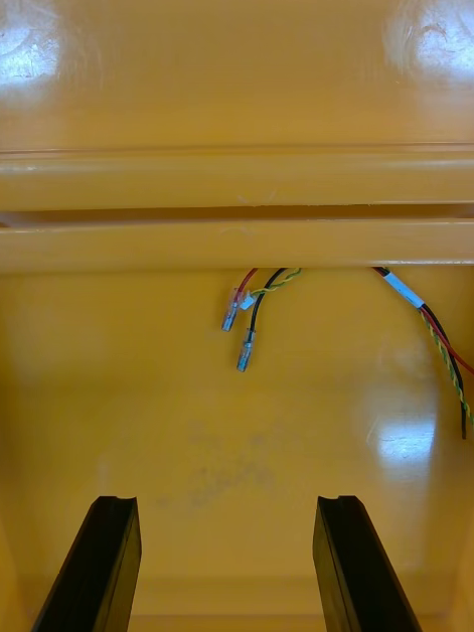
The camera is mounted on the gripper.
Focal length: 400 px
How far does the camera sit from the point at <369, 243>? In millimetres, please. Looks like 130 millimetres.
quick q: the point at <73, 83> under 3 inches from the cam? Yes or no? no
